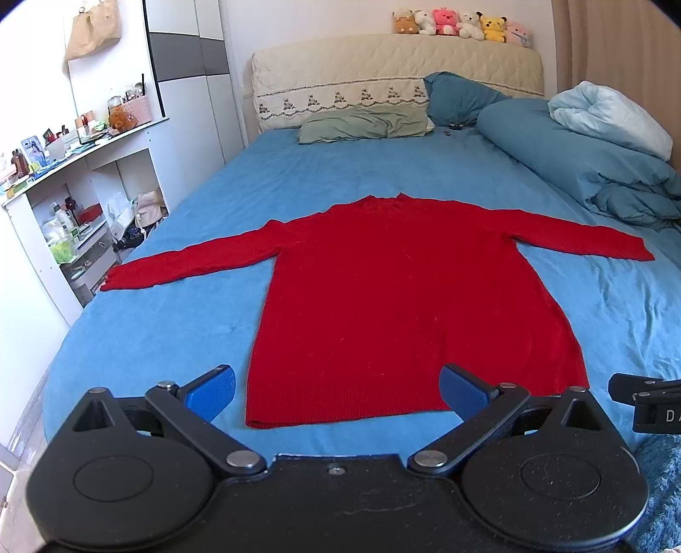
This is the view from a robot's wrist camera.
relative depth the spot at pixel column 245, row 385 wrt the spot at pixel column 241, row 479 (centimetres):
29.4
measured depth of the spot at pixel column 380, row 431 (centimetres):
29.3
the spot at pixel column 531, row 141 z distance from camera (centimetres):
80.3
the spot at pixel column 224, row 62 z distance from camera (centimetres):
138.2
